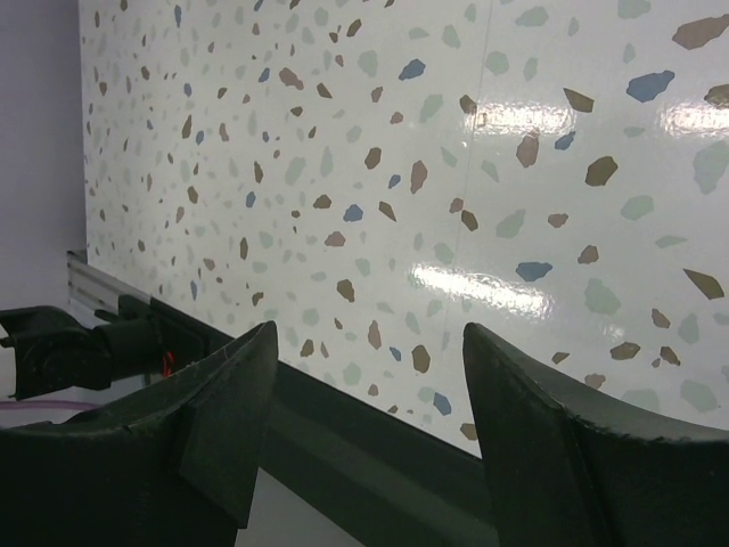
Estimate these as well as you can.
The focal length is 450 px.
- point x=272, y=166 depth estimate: 0.37 m
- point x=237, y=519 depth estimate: 0.11 m
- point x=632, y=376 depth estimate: 0.22 m
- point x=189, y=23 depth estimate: 0.43 m
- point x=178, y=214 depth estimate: 0.48 m
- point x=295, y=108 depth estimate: 0.35 m
